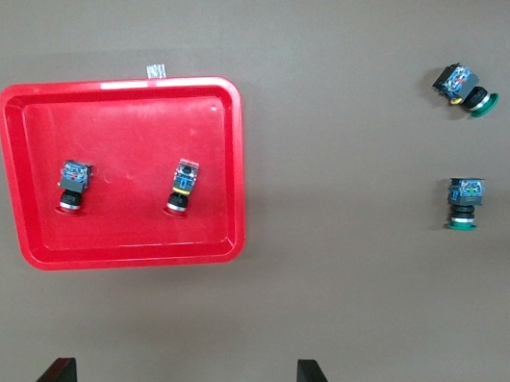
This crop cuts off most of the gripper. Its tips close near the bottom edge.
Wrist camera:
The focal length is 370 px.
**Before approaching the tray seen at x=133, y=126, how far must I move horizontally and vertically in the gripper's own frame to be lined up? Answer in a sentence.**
Go 10.2 cm to the left and 17.2 cm up.

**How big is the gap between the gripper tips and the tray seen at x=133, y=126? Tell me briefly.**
Looks like 43.3 cm.

